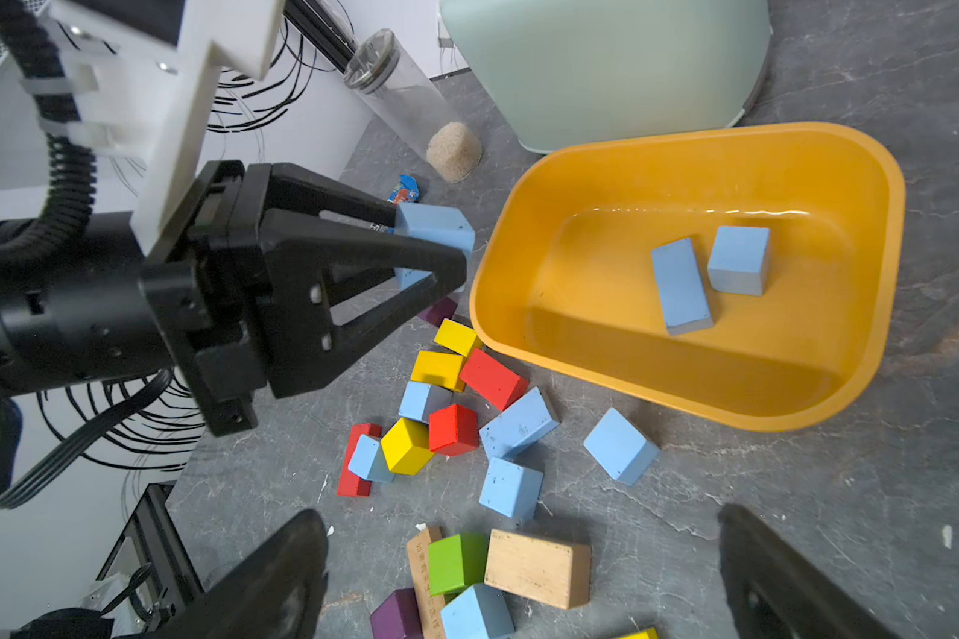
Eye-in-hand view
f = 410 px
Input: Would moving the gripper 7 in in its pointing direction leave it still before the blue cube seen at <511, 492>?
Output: No.
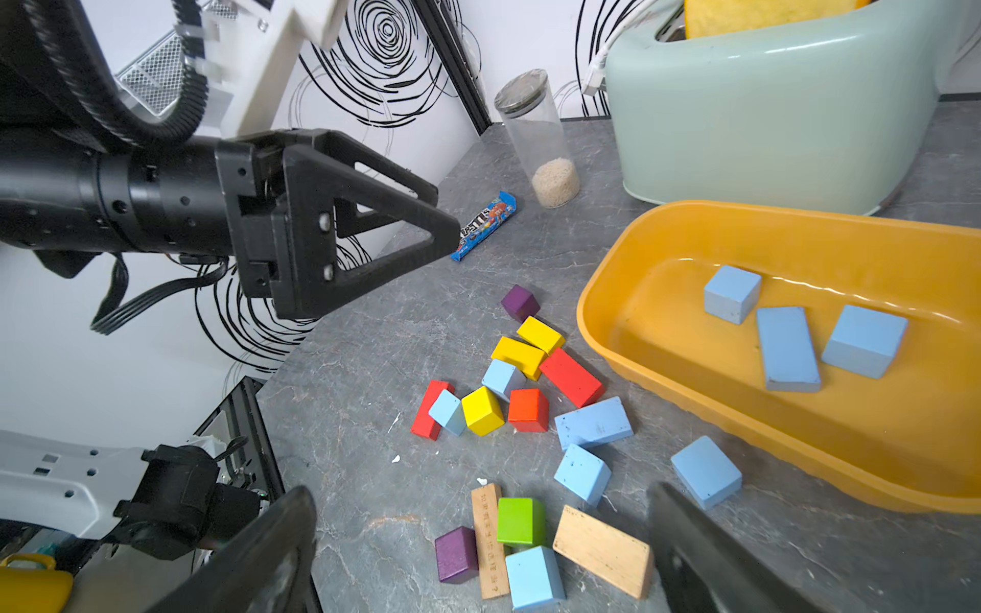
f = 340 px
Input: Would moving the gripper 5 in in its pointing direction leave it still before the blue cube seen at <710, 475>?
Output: No.
